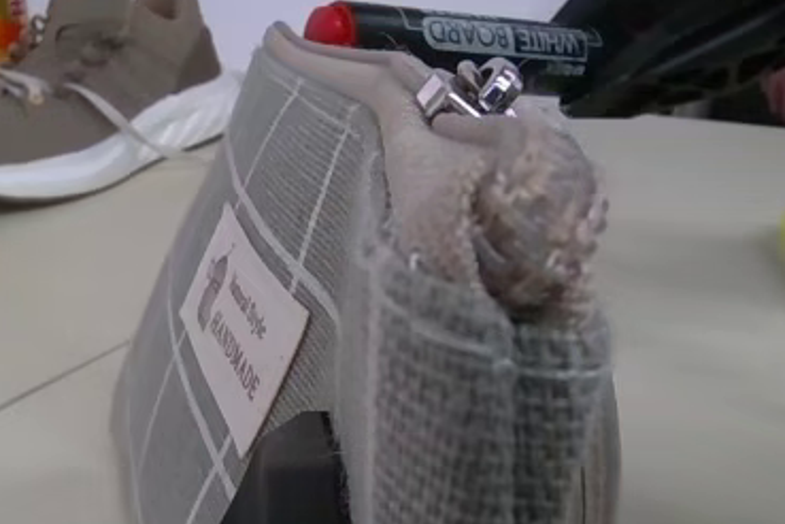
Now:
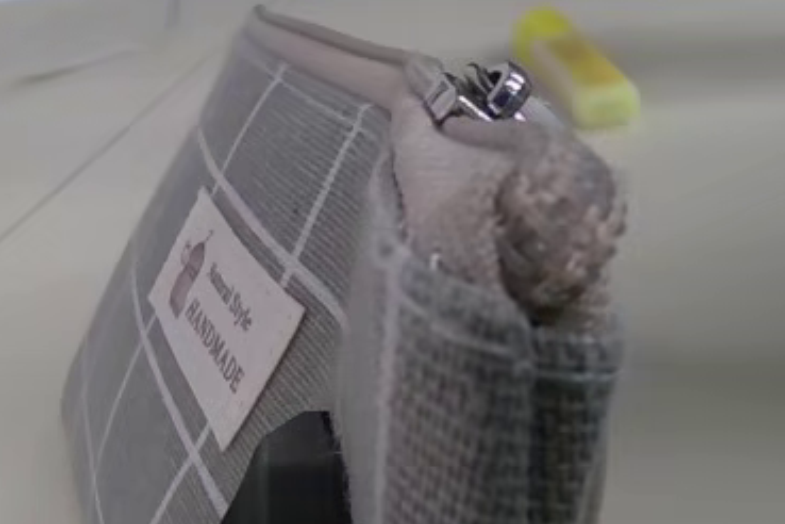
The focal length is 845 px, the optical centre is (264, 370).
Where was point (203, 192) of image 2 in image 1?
moved
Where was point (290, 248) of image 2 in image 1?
moved
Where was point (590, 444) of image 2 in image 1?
on the gripper
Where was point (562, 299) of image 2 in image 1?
on the gripper
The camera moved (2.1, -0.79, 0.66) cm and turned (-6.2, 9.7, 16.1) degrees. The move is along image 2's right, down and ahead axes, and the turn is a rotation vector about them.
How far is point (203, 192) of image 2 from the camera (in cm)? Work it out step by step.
Match in image 1: it moved, so can't triangulate
Depth ≈ 15.7 cm
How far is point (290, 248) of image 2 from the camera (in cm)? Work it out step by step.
Match in image 1: it moved, so can't triangulate
Depth ≈ 12.3 cm
